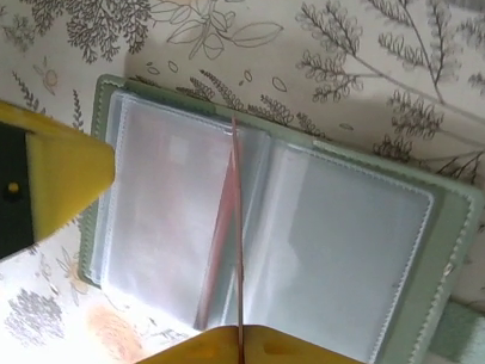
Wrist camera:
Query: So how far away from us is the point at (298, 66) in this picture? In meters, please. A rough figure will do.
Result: 0.17
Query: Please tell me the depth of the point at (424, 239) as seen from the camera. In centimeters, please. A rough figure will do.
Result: 15
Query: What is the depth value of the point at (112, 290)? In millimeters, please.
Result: 219
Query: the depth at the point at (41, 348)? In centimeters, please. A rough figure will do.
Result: 27
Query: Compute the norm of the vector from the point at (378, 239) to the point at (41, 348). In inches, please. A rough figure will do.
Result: 8
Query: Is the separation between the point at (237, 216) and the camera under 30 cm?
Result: Yes
